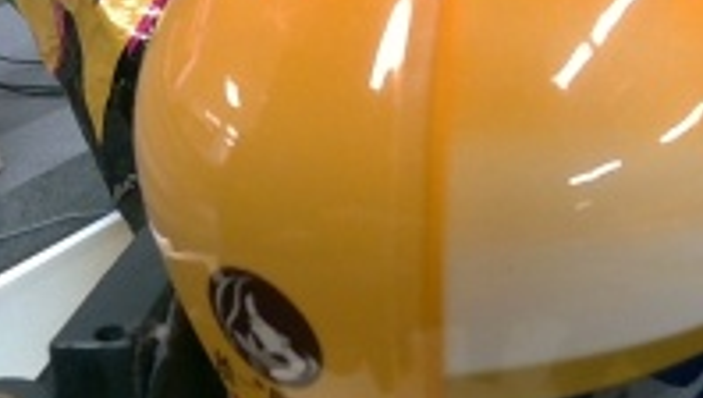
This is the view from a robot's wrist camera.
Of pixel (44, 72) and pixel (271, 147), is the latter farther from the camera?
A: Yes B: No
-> B
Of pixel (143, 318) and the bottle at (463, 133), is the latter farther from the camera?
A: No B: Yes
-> A
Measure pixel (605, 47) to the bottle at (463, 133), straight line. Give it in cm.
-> 1.2 cm.
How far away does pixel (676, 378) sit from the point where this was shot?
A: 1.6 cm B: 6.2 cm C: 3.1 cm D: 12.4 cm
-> B
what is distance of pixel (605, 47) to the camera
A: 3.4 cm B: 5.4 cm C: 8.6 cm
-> B
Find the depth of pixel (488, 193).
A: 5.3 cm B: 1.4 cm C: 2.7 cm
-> A
